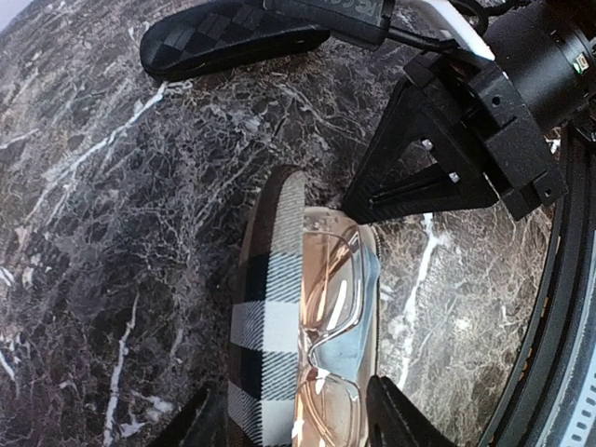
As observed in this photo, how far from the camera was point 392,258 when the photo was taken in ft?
0.627

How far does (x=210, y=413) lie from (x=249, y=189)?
0.476 feet

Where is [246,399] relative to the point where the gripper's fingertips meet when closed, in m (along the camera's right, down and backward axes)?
(-0.017, 0.005, -0.004)

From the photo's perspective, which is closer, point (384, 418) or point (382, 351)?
point (384, 418)

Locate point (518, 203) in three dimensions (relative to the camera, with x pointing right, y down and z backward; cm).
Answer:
(9.3, -0.9, -10.7)

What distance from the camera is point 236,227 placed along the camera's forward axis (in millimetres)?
194

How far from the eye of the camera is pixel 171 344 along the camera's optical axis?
0.563 ft

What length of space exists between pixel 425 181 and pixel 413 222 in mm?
46

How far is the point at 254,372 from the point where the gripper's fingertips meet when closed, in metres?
0.016

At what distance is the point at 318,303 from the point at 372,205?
5.9cm

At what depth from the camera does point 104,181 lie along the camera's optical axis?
201 mm

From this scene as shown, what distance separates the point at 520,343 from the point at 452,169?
147 millimetres

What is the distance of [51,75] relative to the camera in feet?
0.771

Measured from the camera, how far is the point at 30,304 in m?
0.172

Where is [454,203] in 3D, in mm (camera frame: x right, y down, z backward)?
(80, -10, -141)

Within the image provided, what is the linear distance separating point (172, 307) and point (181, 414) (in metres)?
0.117

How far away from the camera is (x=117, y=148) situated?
21.0cm

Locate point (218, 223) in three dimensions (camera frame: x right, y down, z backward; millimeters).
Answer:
(-44, -1, -195)

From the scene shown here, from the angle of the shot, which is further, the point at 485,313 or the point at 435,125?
the point at 485,313

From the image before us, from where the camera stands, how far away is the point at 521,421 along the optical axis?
15.6 cm

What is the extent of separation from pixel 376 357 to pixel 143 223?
0.166 metres

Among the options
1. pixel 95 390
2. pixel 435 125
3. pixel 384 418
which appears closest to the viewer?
pixel 384 418

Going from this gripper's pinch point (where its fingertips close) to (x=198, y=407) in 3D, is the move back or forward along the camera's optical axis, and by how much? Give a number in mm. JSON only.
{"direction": "back", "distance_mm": 19}

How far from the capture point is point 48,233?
188 mm

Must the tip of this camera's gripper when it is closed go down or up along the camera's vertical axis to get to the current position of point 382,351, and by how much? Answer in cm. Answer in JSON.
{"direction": "down", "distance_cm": 2.1}

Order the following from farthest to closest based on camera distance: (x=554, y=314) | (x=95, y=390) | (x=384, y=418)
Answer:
(x=554, y=314), (x=95, y=390), (x=384, y=418)

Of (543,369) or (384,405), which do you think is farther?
(543,369)
